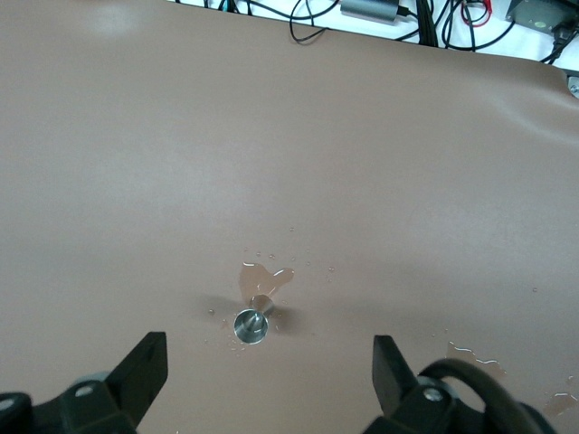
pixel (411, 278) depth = 23.3 inches.
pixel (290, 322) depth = 23.5 inches.
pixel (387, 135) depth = 23.4 inches.
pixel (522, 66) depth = 23.1 inches.
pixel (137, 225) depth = 23.8 inches.
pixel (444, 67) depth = 23.3 inches.
